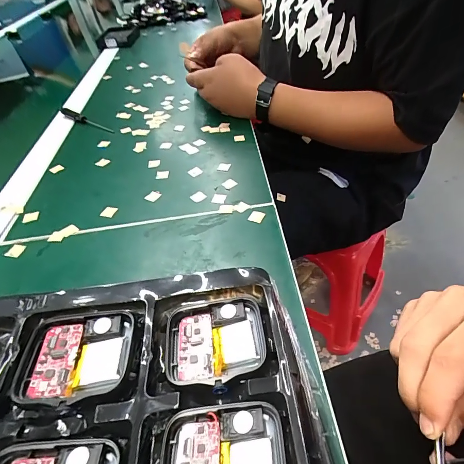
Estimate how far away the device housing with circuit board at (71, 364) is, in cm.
13.1
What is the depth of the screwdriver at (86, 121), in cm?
52.6
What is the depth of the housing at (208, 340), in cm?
13.7
